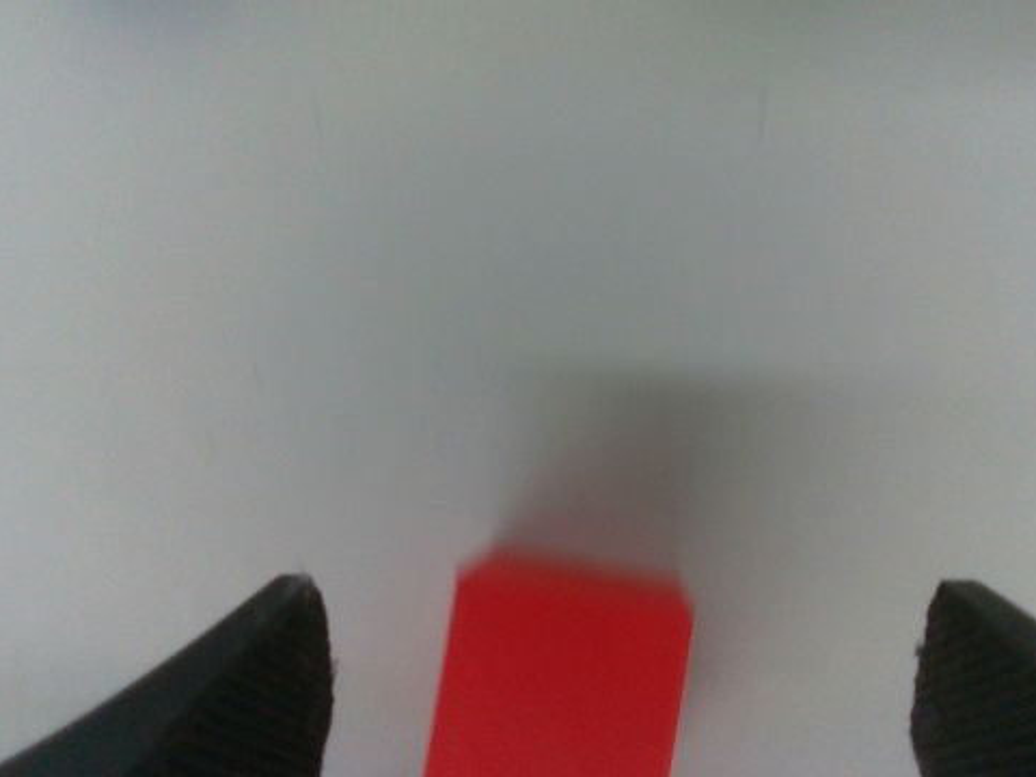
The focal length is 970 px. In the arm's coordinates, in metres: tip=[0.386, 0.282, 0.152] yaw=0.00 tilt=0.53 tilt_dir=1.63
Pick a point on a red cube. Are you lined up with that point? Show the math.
Red cube: at (570, 633)
Where the gripper would land: (610, 620)
Offset right in the image ≈ -0.008 m
Offset up in the image ≈ -0.003 m
Image right, in the arm's axes = (cos(yaw), sin(yaw)) = (cos(0.00), sin(0.00)) = (1.000, 0.000)
Image up, in the arm's axes = (-sin(yaw), cos(yaw)) = (0.000, 1.000)
Move = offset right · image right + offset up · image up = -0.008 · (1.000, 0.000) + (-0.003) · (0.000, 1.000) = (-0.008, -0.003) m
New position = tip + move = (0.386, 0.282) + (-0.008, -0.003) = (0.378, 0.279) m
Length of the move = √((-0.008)² + (-0.003)²) = 0.009 m
Lined up (within 0.02 m)? 0.009 < 0.02, so yes
